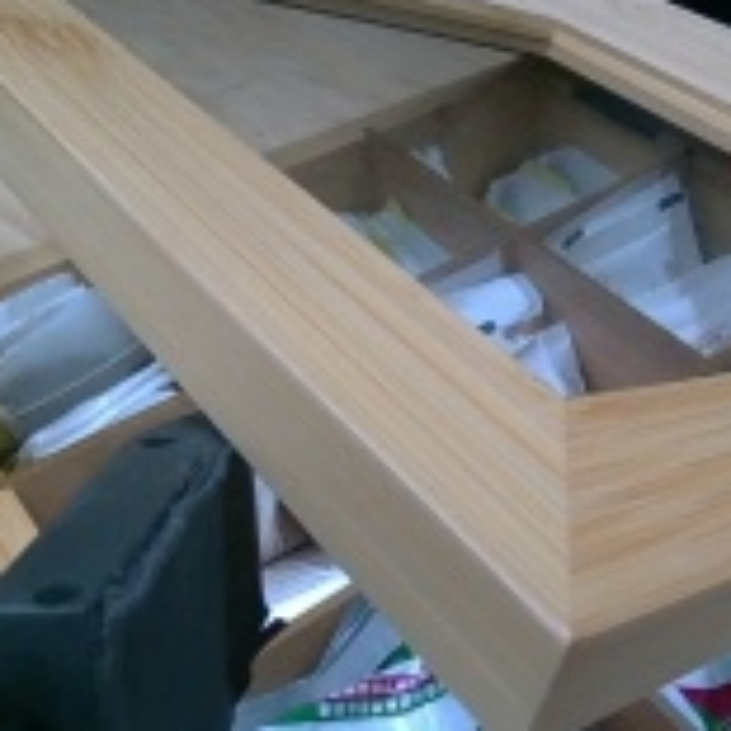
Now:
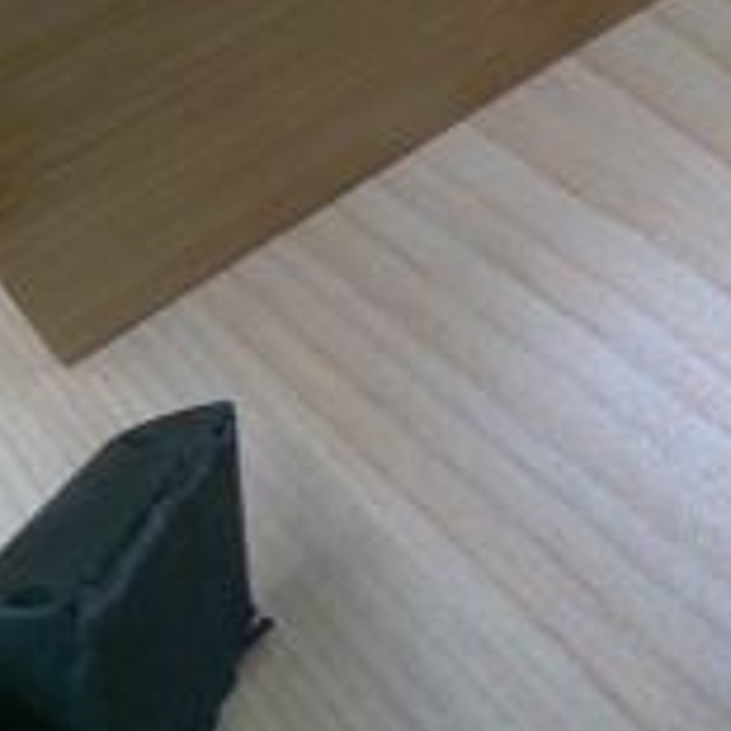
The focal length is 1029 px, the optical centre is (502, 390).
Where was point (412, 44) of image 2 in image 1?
out of view
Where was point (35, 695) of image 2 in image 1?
on the gripper
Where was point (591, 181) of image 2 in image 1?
out of view
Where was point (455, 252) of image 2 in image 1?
out of view
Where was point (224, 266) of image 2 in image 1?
out of view
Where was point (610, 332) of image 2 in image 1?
out of view
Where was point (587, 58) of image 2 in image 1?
out of view
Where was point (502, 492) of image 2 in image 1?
out of view
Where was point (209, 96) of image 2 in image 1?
out of view
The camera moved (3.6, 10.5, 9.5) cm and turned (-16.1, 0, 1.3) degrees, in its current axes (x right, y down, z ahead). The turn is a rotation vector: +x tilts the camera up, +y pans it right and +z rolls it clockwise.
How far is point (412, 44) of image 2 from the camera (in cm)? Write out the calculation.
Match in image 1: out of view, so can't triangulate
Depth by eye ≈ 12.0 cm
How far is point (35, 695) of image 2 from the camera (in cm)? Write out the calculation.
Match in image 1: it moves with the camera, so can't triangulate
Depth by eye ≈ 5.9 cm
